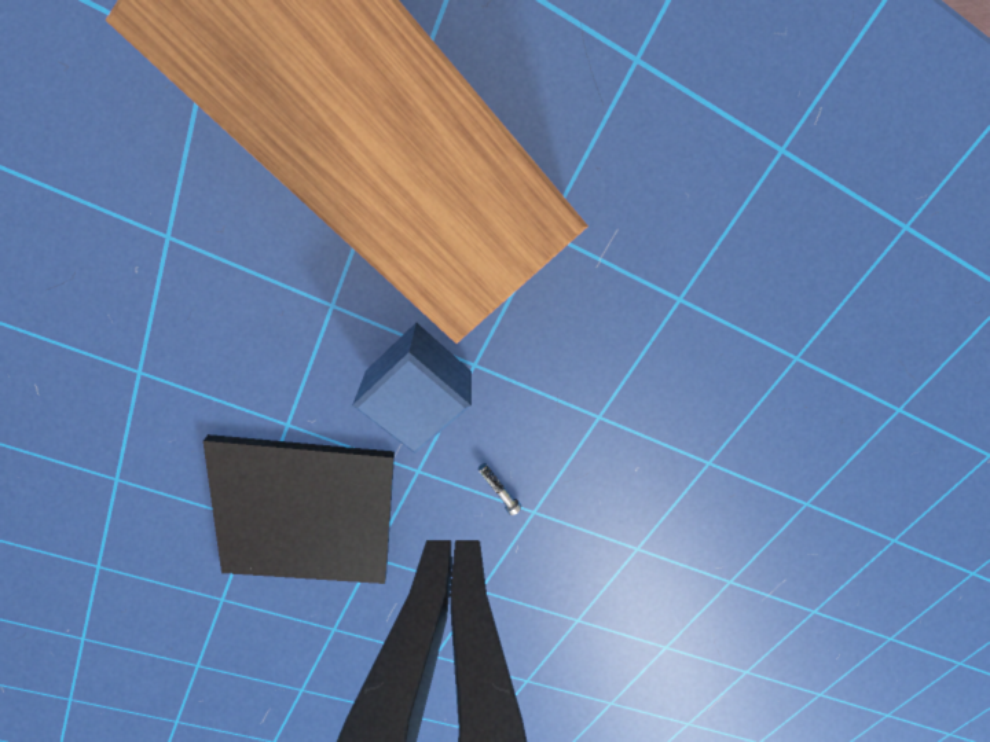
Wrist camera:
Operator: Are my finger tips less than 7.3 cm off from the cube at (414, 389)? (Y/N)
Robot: Y
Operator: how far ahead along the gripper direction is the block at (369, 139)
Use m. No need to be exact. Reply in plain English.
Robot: Only counting the approach direction, the block at (369, 139) is forward of the fingertip plane by 0.03 m.
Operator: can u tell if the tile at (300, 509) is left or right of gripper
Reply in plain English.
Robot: To center on the tile at (300, 509), the arm must translate left.
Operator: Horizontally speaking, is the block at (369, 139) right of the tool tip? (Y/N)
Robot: N
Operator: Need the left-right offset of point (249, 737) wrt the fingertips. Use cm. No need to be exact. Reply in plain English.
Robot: The left-right offset of point (249, 737) with respect to the end effector is 12 cm to the left.
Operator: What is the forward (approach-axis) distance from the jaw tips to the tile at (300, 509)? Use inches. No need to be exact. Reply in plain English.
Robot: Only counting the approach direction, the tile at (300, 509) is forward of the fingertip plane by 2 in.
